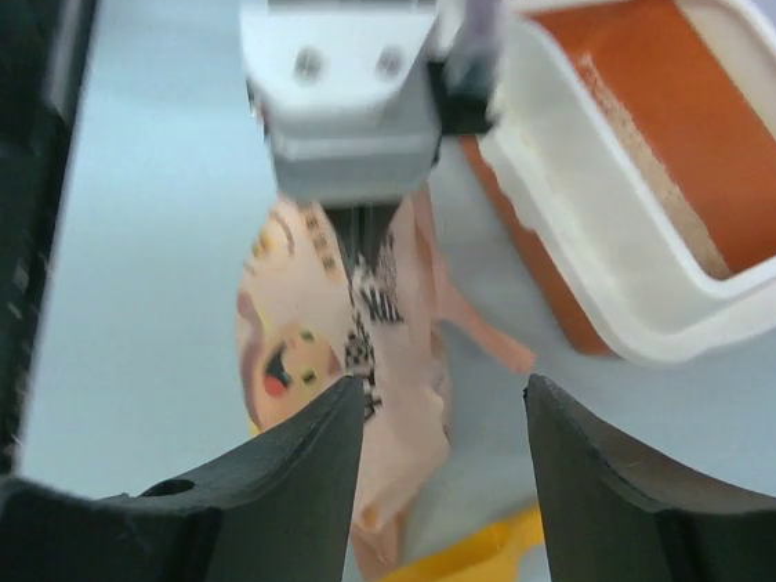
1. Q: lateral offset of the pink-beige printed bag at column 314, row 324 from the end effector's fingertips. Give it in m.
0.077 m left.
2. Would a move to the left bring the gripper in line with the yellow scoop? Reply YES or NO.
NO.
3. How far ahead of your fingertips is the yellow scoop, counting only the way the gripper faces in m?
About 0.010 m.
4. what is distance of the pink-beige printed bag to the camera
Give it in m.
About 0.317 m.
